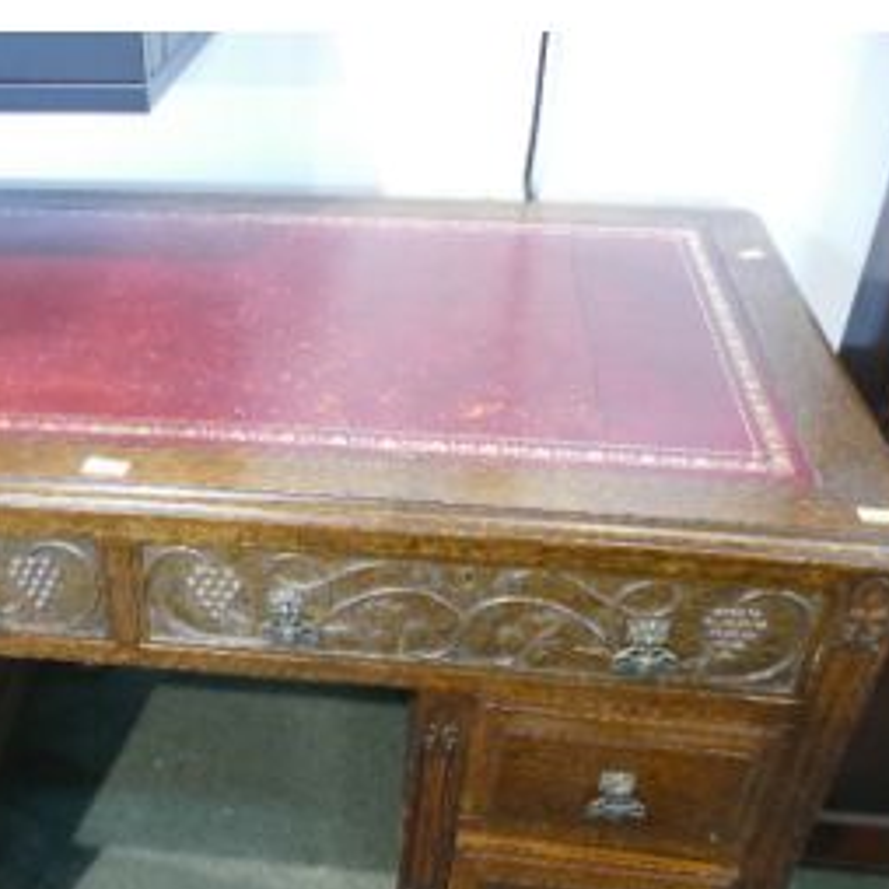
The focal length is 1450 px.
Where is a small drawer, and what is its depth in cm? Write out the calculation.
Location: (621, 775)
Edge pixels: (470, 771), (768, 778)
Size in pixels = sqrt((768 - 470)^2 + (778 - 771)^2) = 298 px
True size: about 28.4 cm
Distance from the camera = focal length * true size / size in pixels = 1450 * 28.4 / 298 = 138.2 cm
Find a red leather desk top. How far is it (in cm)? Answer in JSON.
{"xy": [229, 334], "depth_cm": 147.7}
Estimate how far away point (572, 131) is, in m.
1.713
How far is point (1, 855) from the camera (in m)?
2.023
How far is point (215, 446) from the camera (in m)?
1.313
